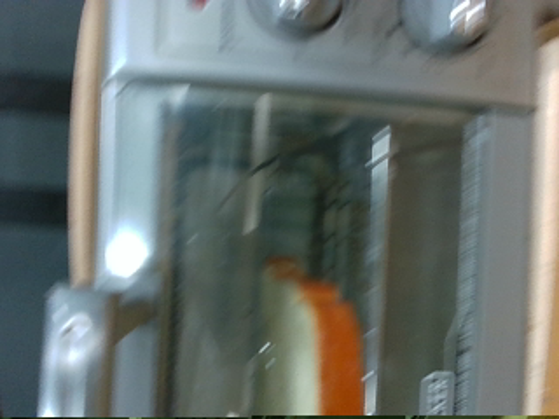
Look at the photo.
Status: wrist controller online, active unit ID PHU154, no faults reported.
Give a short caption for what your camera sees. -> Blurry view of a toaster oven
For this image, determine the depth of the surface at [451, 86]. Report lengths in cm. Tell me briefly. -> About 22.0 centimetres.
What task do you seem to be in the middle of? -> I seem to be toasting or warming some food, or about to take it out.
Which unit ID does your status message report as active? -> The active unit ID is PHU154.
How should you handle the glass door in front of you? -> Pull it gently by its handle and avoid touching the glass, as it may be hot.
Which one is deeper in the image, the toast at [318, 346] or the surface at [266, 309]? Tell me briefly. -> The surface at [266, 309] sits farther back.
